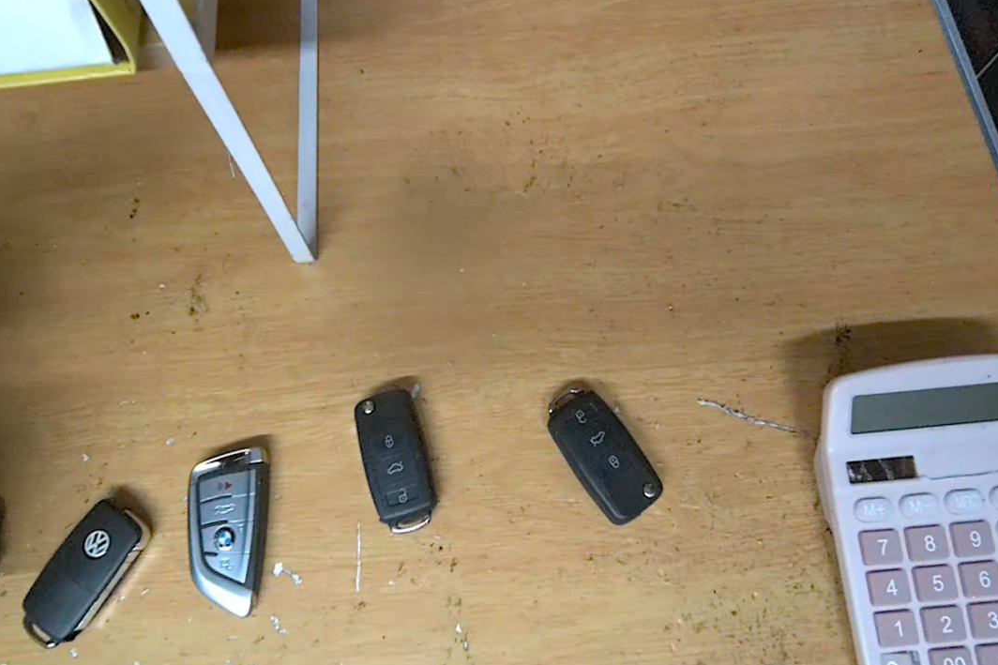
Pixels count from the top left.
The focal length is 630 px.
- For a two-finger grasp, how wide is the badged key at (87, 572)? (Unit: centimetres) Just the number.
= 3.5
